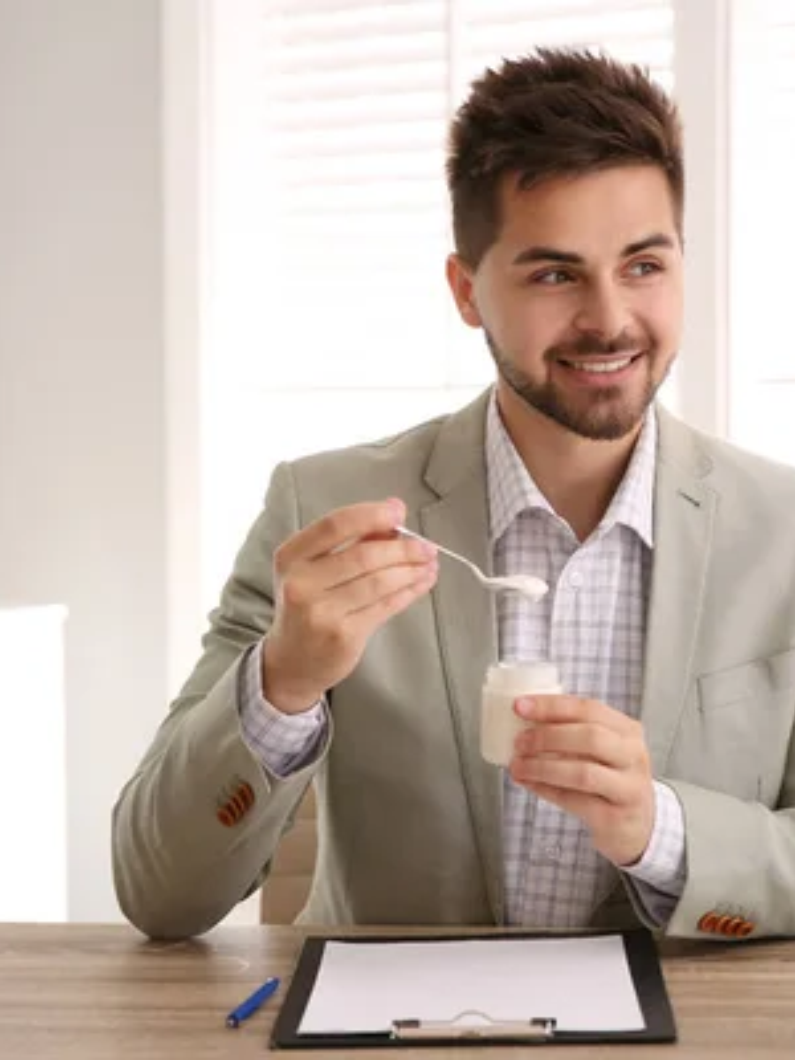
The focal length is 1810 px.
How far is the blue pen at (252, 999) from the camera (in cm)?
134.7
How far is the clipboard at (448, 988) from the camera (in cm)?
125.5
